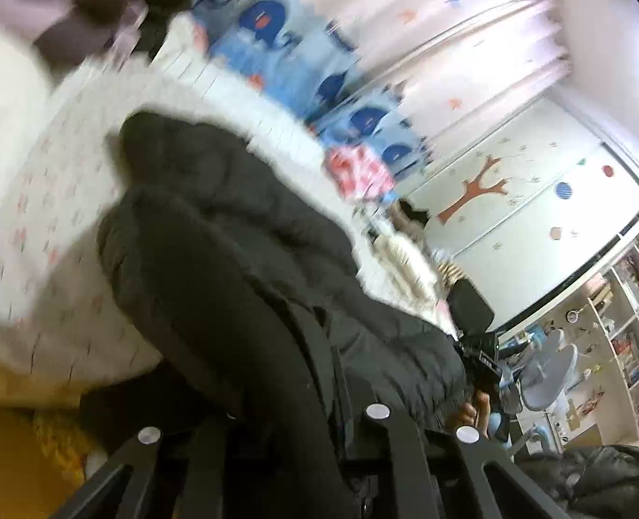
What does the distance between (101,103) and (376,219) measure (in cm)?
121.9

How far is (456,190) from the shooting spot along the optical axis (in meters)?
1.954

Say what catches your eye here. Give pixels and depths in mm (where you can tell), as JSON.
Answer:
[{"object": "blue patterned quilt", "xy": [307, 60], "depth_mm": 1092}, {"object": "grey chair", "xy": [548, 371], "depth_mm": 864}, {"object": "large black padded jacket", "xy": [232, 262]}]

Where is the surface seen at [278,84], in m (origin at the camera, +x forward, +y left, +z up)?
(1.143, 0.176, 0.801)

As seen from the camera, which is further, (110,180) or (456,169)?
(456,169)

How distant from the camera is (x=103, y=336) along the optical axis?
0.648ft

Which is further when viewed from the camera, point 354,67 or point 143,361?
point 354,67

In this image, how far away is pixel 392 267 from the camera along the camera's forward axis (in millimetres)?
1058

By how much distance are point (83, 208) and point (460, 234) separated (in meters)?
2.069

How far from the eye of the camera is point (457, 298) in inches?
65.19

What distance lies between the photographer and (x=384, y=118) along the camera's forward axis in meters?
1.368

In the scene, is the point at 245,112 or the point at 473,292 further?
the point at 473,292

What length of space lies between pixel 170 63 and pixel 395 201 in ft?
4.191

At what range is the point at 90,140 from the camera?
28.7 centimetres

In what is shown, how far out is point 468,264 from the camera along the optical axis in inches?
70.61

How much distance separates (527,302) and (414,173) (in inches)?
45.65

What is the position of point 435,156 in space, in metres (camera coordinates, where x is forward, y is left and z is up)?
(1.827, -0.806, 0.730)

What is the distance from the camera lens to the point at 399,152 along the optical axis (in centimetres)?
170.1
